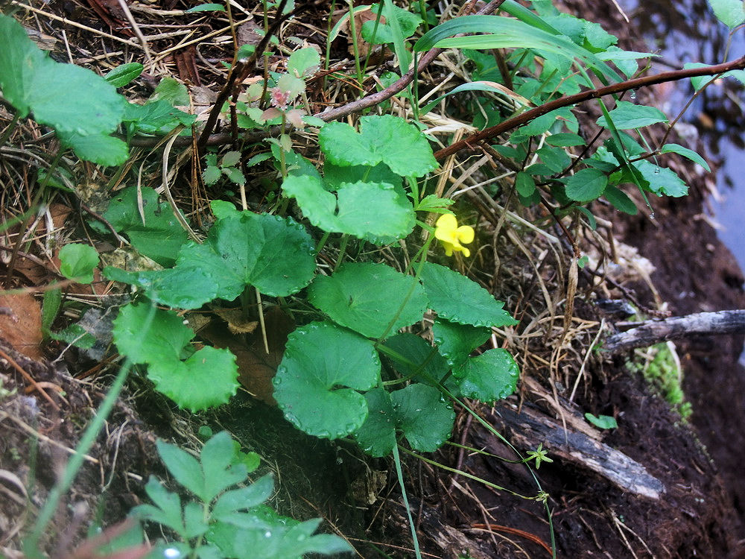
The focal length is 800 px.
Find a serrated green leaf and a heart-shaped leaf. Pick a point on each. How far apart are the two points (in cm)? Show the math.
Serrated green leaf: at (254, 255), depth ≈ 25.9 cm
Heart-shaped leaf: at (326, 379), depth ≈ 24.8 cm
Difference across the image ≈ 4.6 cm
Depth difference = 25.9 - 24.8 = 1.1 cm
Straight-line distance = √(difference across the image² + depth difference²) = √(4.6² + 1.1²) = 4.7 cm
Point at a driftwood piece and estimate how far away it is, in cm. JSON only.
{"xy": [575, 449], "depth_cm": 32.2}
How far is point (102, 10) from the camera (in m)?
0.309
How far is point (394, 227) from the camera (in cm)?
24.5
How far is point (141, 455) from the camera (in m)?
0.229
